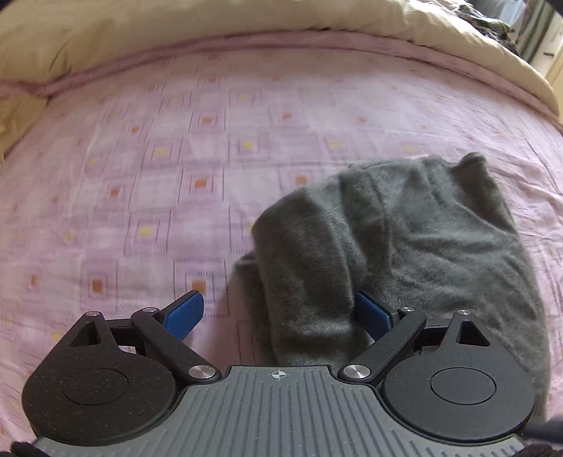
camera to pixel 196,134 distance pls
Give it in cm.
About 22.8 centimetres

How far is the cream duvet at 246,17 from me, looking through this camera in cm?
About 28.5 centimetres

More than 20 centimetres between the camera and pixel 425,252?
No

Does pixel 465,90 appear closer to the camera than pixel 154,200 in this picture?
No

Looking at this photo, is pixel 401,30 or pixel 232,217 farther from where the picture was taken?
Pixel 401,30

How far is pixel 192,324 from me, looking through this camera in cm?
About 12.4 centimetres

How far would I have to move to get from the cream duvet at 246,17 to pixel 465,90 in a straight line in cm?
About 39.6 centimetres

